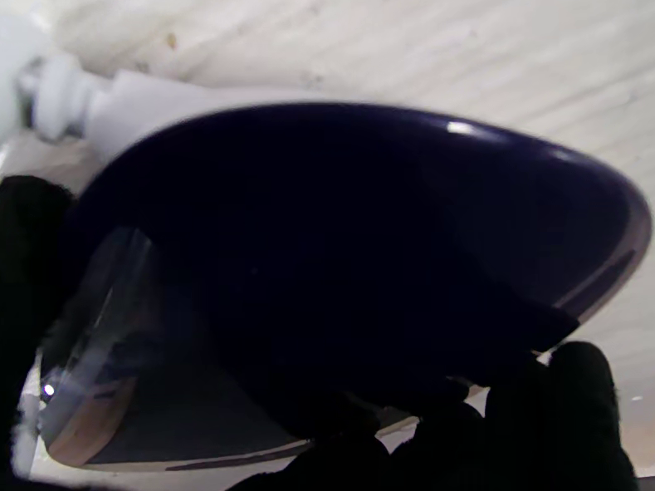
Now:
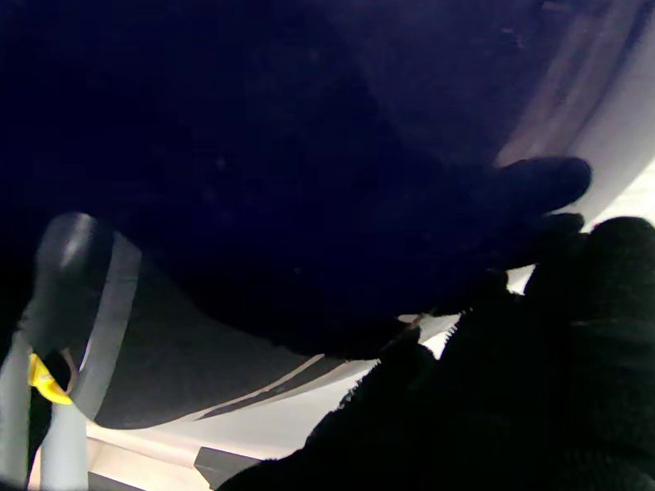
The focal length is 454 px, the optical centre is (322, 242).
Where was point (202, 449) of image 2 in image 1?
out of view
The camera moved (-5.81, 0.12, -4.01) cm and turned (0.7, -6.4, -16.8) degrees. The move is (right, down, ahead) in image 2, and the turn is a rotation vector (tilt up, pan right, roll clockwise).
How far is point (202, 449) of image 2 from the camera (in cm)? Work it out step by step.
Same point in image 1: out of view, so can't triangulate
Estimated depth ≈ 55.0 cm
